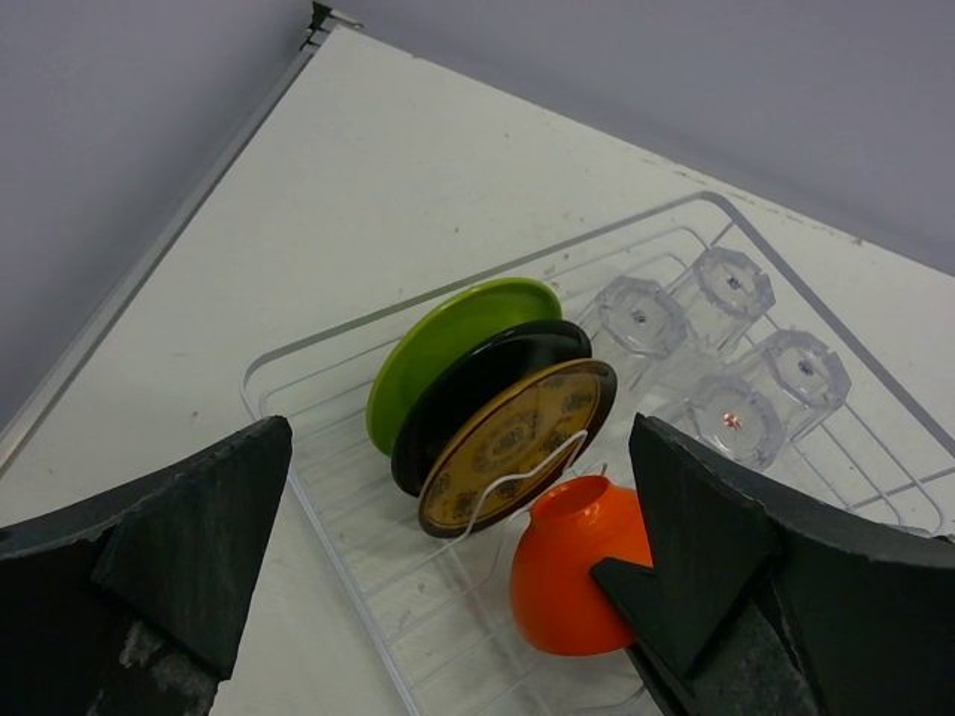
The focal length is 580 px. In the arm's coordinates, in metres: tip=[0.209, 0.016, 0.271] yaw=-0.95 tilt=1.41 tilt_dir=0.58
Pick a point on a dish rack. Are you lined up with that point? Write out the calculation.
Dish rack: pixel (429, 597)
Going straight down, the gripper lands at: (368, 615)
Error right in the picture ≈ 0.038 m
Error up in the picture ≈ 0.013 m
Picture right, in the arm's axes = (cos(yaw), sin(yaw)) = (cos(-0.95), sin(-0.95)) = (0.582, -0.813)
Picture up, in the arm's axes = (-sin(yaw), cos(yaw)) = (0.813, 0.582)
Move = error right × picture right + error up × picture up = 0.038 × (0.582, -0.813) + 0.013 × (0.813, 0.582) = (0.033, -0.023) m
New position = tip + move = (0.209, 0.016) + (0.033, -0.023) = (0.242, -0.007) m
Distance to move = √(0.033² + (-0.023)²) = 0.040 m
Lined up (within 0.02 m)? 0.040 ≥ 0.02, so no
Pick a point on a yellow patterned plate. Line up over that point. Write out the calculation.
Yellow patterned plate: pixel (564, 399)
Going straight down, the gripper lands at: (368, 615)
Error right in the picture ≈ 0.098 m
Error up in the picture ≈ 0.112 m
Picture right, in the arm's axes = (cos(yaw), sin(yaw)) = (cos(-0.95), sin(-0.95)) = (0.582, -0.813)
Picture up, in the arm's axes = (-sin(yaw), cos(yaw)) = (0.813, 0.582)
Move = error right × picture right + error up × picture up = 0.098 × (0.582, -0.813) + 0.112 × (0.813, 0.582) = (0.148, -0.014) m
New position = tip + move = (0.209, 0.016) + (0.148, -0.014) = (0.357, 0.002) m
Distance to move = √(0.148² + (-0.014)²) = 0.149 m
Lined up before moving (within 0.02 m)? 0.149 ≥ 0.02, so no
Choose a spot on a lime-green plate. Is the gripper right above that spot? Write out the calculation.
Lime-green plate: pixel (493, 306)
Going straight down, the gripper lands at: (368, 615)
Error right in the picture ≈ 0.043 m
Error up in the picture ≈ 0.145 m
Picture right, in the arm's axes = (cos(yaw), sin(yaw)) = (cos(-0.95), sin(-0.95)) = (0.582, -0.813)
Picture up, in the arm's axes = (-sin(yaw), cos(yaw)) = (0.813, 0.582)
Move = error right × picture right + error up × picture up = 0.043 × (0.582, -0.813) + 0.145 × (0.813, 0.582) = (0.143, 0.049) m
New position = tip + move = (0.209, 0.016) + (0.143, 0.049) = (0.352, 0.065) m
Distance to move = √(0.143² + 0.049²) = 0.151 m
Lined up (within 0.02 m)? 0.151 ≥ 0.02, so no
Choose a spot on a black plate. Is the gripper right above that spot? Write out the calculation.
Black plate: pixel (525, 349)
Going straight down, the gripper lands at: (368, 615)
Error right in the picture ≈ 0.062 m
Error up in the picture ≈ 0.117 m
Picture right, in the arm's axes = (cos(yaw), sin(yaw)) = (cos(-0.95), sin(-0.95)) = (0.582, -0.813)
Picture up, in the arm's axes = (-sin(yaw), cos(yaw)) = (0.813, 0.582)
Move = error right × picture right + error up × picture up = 0.062 × (0.582, -0.813) + 0.117 × (0.813, 0.582) = (0.131, 0.018) m
New position = tip + move = (0.209, 0.016) + (0.131, 0.018) = (0.340, 0.034) m
Distance to move = √(0.131² + 0.018²) = 0.132 m
Lined up (within 0.02 m)? 0.132 ≥ 0.02, so no
